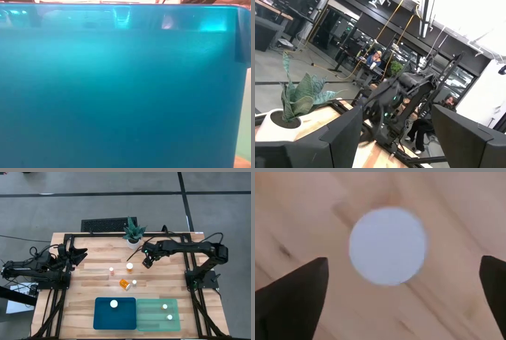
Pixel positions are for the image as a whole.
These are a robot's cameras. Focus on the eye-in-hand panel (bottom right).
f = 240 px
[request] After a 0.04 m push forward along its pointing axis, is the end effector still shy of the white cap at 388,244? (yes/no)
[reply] No.
